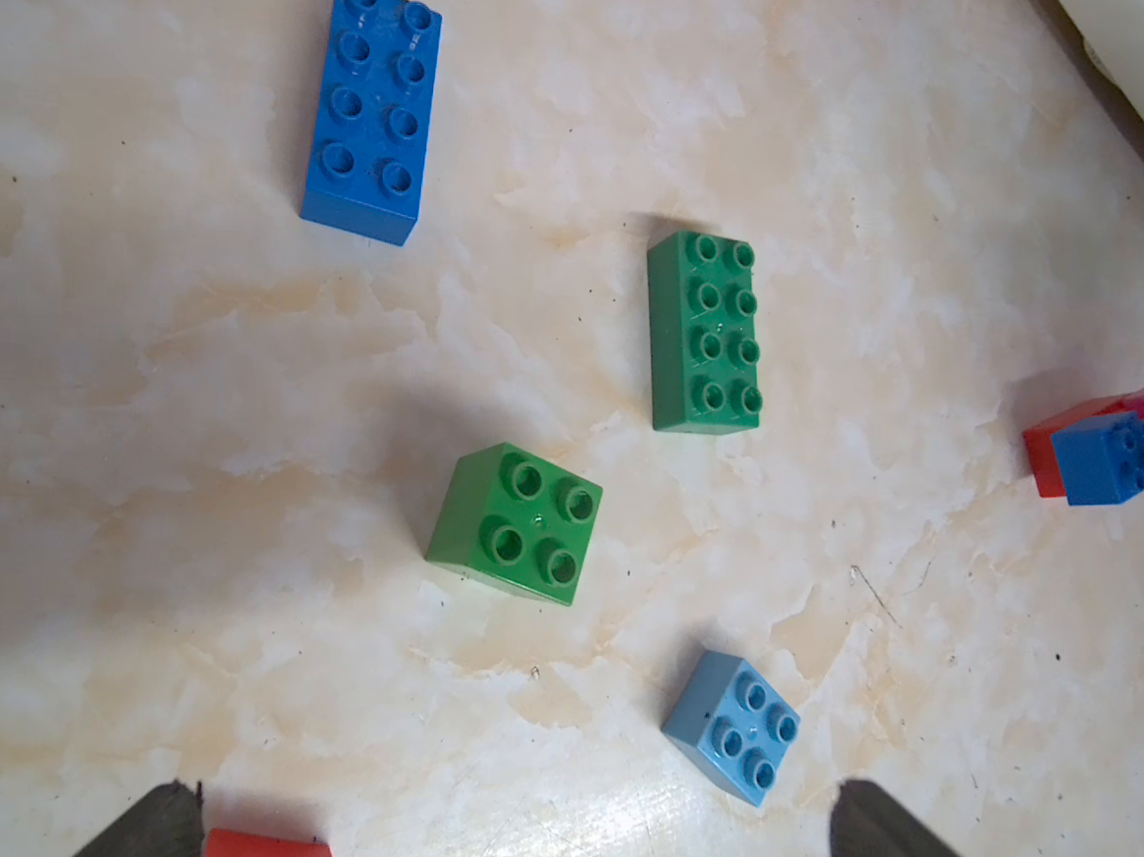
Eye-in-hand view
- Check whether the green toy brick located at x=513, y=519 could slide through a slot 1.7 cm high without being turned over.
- No.
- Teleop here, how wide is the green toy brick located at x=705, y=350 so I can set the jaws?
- It measures about 3.7 cm.
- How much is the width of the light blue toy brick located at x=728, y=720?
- Approximately 3.7 cm.
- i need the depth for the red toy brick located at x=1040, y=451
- The red toy brick located at x=1040, y=451 sits about 31.3 cm away.
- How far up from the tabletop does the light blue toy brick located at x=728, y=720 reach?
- It's 2.2 cm tall.
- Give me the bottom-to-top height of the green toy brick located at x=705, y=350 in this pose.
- It stands 2.3 cm high.
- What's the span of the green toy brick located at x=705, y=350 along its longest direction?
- Roughly 6.5 cm.
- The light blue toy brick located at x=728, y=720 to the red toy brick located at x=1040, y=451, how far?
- Close to 22.6 cm.
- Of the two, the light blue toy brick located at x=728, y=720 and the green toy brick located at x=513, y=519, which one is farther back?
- The more distant is the light blue toy brick.
